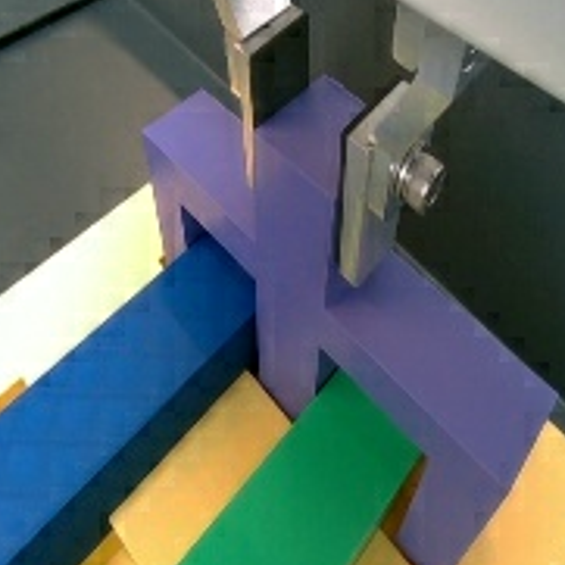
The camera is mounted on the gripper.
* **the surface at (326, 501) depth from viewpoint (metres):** 0.156
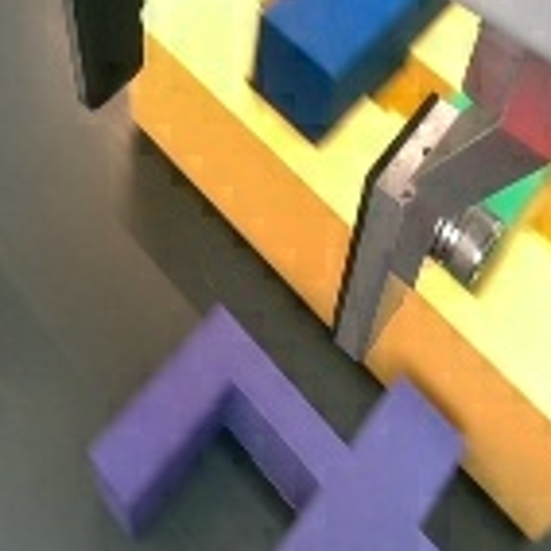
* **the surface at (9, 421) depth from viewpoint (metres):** 0.231
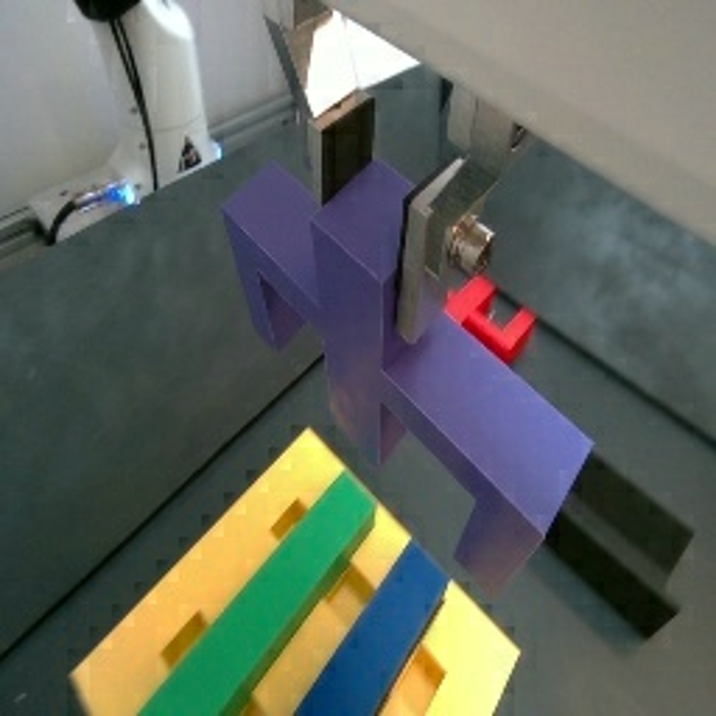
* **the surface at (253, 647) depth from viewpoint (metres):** 0.293
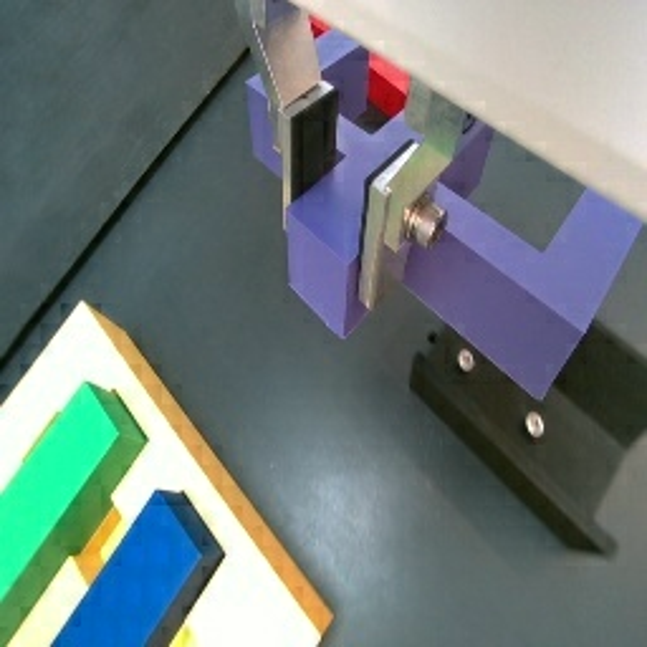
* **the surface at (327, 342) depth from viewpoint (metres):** 0.296
